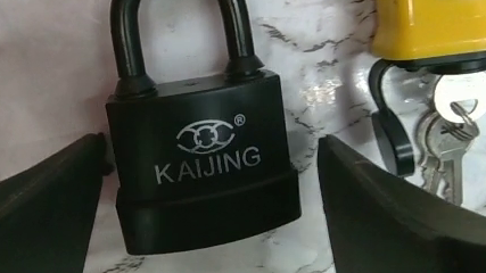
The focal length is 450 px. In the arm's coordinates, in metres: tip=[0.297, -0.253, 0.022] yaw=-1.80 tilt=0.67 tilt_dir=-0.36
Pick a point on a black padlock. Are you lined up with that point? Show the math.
Black padlock: at (202, 158)
Spot straight below the gripper: (210, 146)
Offset right in the image ~ -0.004 m
Offset up in the image ~ 0.004 m
Image right, in the arm's axes = (cos(yaw), sin(yaw)) = (cos(-1.80), sin(-1.80)) = (-0.227, -0.974)
Image up, in the arm's axes = (-sin(yaw), cos(yaw)) = (0.974, -0.227)
Move = offset right * image right + offset up * image up = -0.004 * (-0.227, -0.974) + 0.004 * (0.974, -0.227) = (0.005, 0.003) m
Target = tip + move = (0.297, -0.253) + (0.005, 0.003) = (0.302, -0.250) m
Distance to move = sqrt(0.005**2 + 0.003**2) = 0.006 m
Lined up (within 0.02 m)? 0.006 < 0.02, so yes
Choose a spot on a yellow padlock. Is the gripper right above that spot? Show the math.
Yellow padlock: at (461, 0)
Spot straight below the gripper: (210, 146)
Offset right in the image ~ 0.070 m
Offset up in the image ~ 0.048 m
Image right, in the arm's axes = (cos(yaw), sin(yaw)) = (cos(-1.80), sin(-1.80)) = (-0.227, -0.974)
Image up, in the arm's axes = (-sin(yaw), cos(yaw)) = (0.974, -0.227)
Move = offset right * image right + offset up * image up = 0.070 * (-0.227, -0.974) + 0.048 * (0.974, -0.227) = (0.031, -0.079) m
Target = tip + move = (0.297, -0.253) + (0.031, -0.079) = (0.328, -0.332) m
Distance to move = sqrt(0.031**2 + (-0.079)**2) = 0.085 m
Lined up (within 0.02 m)? 0.085 >= 0.02, so no
